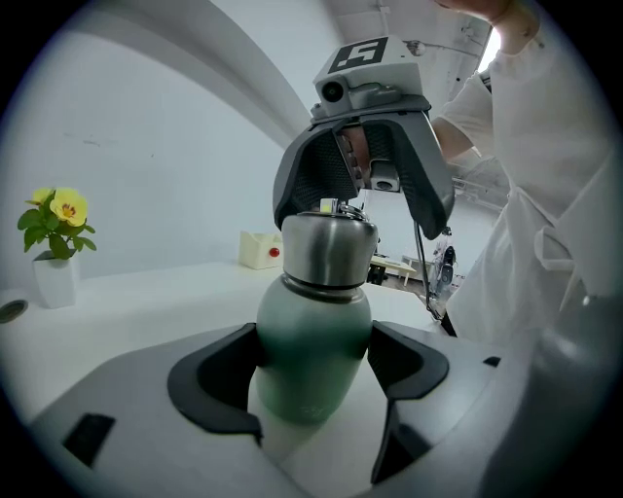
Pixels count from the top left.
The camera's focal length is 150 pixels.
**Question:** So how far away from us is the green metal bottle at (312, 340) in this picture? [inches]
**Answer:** Approximately 3 in.

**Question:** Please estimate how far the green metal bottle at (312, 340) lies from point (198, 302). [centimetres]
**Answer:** Approximately 23 cm.

